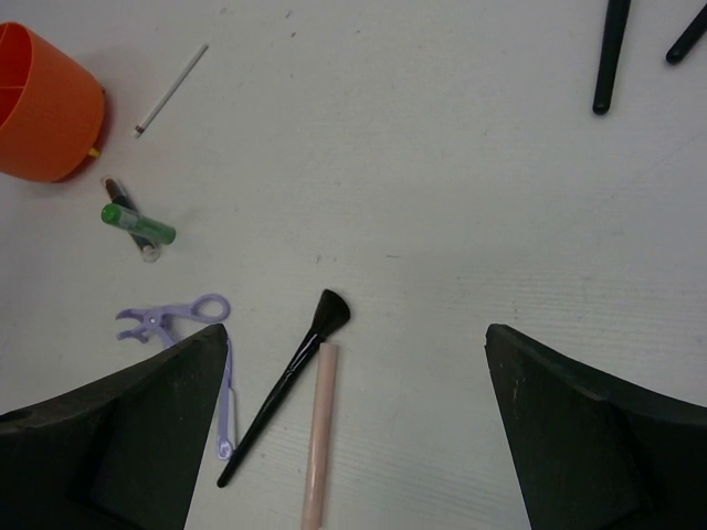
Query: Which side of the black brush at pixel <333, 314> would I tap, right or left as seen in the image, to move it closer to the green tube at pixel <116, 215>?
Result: Right.
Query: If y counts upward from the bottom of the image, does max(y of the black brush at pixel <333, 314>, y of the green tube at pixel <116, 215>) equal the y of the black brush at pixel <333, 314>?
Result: No.
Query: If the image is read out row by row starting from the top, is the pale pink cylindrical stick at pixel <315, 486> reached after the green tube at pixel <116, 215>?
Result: Yes.
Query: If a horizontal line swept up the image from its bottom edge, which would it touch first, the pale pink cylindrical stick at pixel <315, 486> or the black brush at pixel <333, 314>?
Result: The pale pink cylindrical stick.
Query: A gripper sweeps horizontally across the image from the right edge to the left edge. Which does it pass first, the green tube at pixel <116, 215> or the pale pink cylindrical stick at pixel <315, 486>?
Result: The pale pink cylindrical stick.
